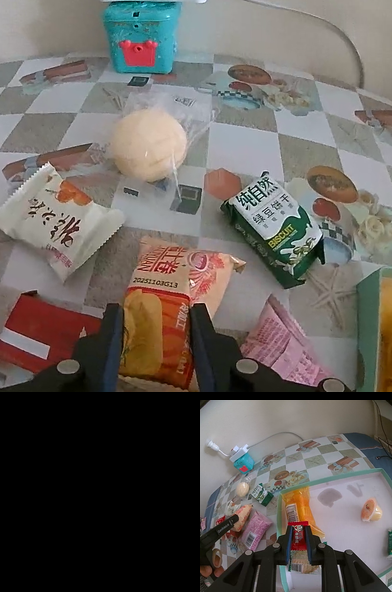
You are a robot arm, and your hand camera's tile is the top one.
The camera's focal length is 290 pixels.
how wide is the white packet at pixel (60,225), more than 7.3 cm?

no

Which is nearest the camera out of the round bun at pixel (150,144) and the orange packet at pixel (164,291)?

the orange packet

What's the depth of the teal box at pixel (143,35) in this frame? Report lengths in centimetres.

25.5 cm

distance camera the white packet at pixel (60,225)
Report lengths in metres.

0.187 m

